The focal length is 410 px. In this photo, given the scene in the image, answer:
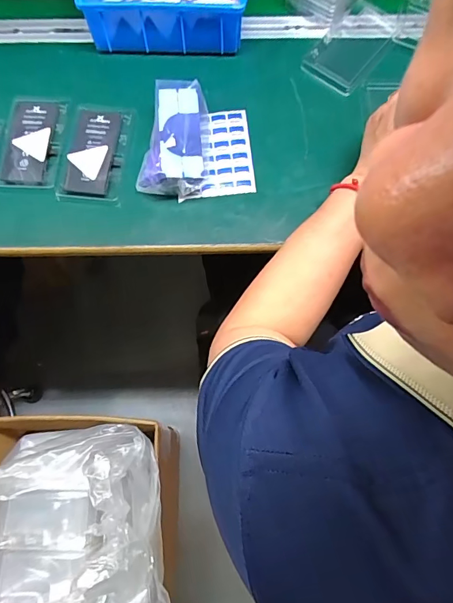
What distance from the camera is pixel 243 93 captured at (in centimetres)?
51.1

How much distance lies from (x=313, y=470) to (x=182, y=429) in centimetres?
98.5

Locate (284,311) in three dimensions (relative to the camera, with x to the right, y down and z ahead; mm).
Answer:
(57, 10, 406)

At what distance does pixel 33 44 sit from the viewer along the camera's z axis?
548mm

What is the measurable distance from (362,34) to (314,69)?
8.9cm

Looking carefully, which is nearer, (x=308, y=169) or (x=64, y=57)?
(x=308, y=169)

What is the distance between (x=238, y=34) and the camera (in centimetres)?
50.4

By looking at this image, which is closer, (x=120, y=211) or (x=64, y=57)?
(x=120, y=211)

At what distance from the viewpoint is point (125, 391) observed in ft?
3.754

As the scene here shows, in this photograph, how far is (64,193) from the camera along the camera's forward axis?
1.535 ft

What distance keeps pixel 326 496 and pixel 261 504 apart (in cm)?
2.7

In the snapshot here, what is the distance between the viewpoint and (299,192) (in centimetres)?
47.5

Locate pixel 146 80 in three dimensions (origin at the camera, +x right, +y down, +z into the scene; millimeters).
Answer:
(-99, -272, 510)

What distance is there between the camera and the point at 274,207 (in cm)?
47.0

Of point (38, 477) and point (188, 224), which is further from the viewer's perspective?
point (188, 224)

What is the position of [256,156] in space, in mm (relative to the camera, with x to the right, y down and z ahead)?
(35, -171, 490)

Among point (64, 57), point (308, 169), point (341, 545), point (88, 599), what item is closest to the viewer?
point (341, 545)

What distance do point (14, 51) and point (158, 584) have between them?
26.32 inches

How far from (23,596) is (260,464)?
581mm

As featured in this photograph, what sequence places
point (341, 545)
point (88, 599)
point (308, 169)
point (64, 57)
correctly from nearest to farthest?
point (341, 545)
point (88, 599)
point (308, 169)
point (64, 57)

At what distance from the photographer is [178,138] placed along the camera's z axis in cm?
45.7

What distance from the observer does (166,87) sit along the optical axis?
1.560ft

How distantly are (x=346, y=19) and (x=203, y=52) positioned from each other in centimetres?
18.8
